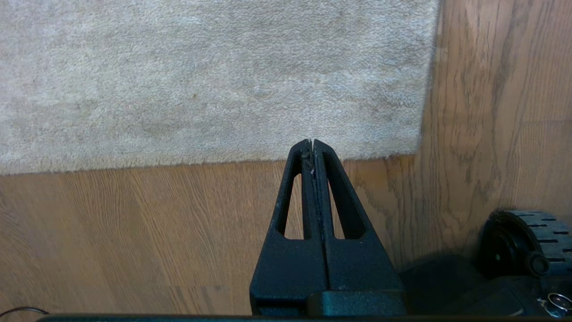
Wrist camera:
- How far is the point at (200, 145) from where the picture was taken? Round it.
- 47 cm
- what's the real distance the point at (550, 90) to the point at (203, 131)
Round it.
- 52 cm
- Please tell me whether the point at (550, 90) or the point at (543, 185) is farther from the camera.
- the point at (543, 185)
- Not the pixel distance, the real one: how far is the point at (200, 145) from the point at (81, 247)? Round it.
- 38 cm
- Is the distance from the camera to the point at (171, 189) greater than the distance to the point at (81, 247)? Reply YES or NO.
- NO
- Estimate how far from the lens the point at (203, 131) is. Round it.
- 45 cm
- Can you tell how far the point at (519, 25) is from the camera? Round it.
- 38 cm
- Now find how far the point at (543, 185) is from the point at (171, 189). Round it.
- 63 cm
